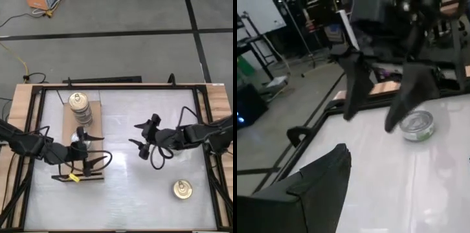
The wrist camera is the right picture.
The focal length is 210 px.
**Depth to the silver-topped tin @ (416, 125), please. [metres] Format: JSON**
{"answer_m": 0.496}

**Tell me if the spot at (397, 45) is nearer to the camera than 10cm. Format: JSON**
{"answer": false}

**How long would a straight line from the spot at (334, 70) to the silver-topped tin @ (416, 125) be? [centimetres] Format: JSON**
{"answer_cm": 382.5}

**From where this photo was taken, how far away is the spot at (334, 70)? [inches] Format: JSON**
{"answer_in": 164.4}

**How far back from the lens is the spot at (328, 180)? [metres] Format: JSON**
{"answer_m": 0.079}

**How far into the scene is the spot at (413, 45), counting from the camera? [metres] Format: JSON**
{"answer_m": 0.236}

